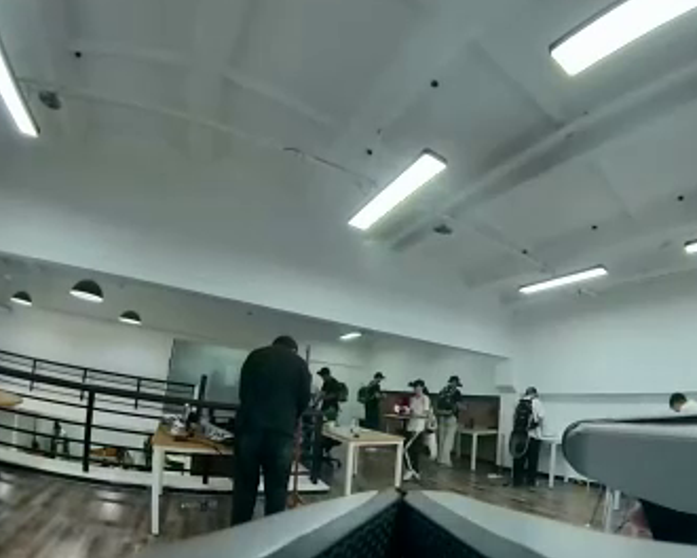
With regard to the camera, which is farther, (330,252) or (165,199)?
(330,252)

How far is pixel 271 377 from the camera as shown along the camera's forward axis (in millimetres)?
2206

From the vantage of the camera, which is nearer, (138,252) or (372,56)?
(372,56)

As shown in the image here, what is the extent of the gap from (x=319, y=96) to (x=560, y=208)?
2756 mm

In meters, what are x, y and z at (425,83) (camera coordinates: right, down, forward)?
(0.565, -1.596, 2.392)

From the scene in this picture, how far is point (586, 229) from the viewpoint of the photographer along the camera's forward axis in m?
3.28

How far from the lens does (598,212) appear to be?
2970mm

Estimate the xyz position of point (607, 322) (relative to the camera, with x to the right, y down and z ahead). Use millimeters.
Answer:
(4034, 549, 3978)

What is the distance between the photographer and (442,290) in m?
4.91

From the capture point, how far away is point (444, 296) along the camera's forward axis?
4885 mm

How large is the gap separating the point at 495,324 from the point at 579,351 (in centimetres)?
155.0

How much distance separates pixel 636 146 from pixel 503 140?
4.053 feet

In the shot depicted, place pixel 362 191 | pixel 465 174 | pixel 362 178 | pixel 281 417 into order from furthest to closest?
pixel 362 191 > pixel 465 174 > pixel 362 178 > pixel 281 417

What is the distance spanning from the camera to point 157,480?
1915 millimetres

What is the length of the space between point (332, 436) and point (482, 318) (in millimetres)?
3228

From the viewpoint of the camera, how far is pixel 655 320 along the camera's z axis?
335.4cm

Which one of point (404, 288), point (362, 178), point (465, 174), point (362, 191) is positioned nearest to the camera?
point (362, 178)

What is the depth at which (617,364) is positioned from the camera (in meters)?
3.64

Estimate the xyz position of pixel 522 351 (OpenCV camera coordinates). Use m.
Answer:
(3.147, 1.262, 5.100)

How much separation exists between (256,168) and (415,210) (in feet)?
6.30

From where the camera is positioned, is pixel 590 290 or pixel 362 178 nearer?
pixel 362 178

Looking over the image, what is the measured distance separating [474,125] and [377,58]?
1.00 m

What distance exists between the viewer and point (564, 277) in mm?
3473
